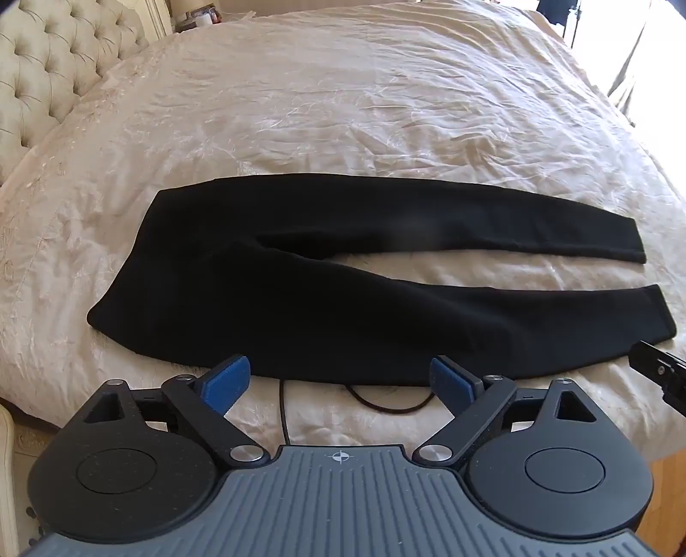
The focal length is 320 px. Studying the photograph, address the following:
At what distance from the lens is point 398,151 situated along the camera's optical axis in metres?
0.549

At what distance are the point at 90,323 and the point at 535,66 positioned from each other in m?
1.455

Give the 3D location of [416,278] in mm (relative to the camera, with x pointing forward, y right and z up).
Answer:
(370, 89, 9)

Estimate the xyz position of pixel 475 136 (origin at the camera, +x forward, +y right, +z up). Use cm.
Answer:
(55.9, 27.5, 30.4)

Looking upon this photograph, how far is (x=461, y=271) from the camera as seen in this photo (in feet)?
1.213

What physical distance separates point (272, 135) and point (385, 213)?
34.1 centimetres

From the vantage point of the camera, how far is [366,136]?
22.36 inches

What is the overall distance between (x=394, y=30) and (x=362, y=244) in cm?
108.8

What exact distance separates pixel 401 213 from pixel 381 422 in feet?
0.873

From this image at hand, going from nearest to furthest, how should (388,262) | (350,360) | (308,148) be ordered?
1. (350,360)
2. (388,262)
3. (308,148)

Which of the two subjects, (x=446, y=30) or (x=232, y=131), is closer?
(x=232, y=131)

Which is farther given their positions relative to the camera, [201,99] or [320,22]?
[320,22]

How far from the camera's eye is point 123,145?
587 mm

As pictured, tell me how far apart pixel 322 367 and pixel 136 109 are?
0.873 metres

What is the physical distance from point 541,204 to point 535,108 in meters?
0.465

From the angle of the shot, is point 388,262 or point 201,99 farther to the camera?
point 201,99

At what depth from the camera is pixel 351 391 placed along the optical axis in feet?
0.957

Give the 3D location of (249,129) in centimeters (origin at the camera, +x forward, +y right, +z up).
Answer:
(61.1, -19.6, 33.7)

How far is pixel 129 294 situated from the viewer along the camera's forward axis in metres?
0.366

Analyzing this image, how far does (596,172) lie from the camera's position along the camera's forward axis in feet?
1.706

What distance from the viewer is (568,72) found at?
0.807 m

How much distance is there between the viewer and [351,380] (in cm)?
29.2

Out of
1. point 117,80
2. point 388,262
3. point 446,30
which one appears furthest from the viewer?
point 446,30
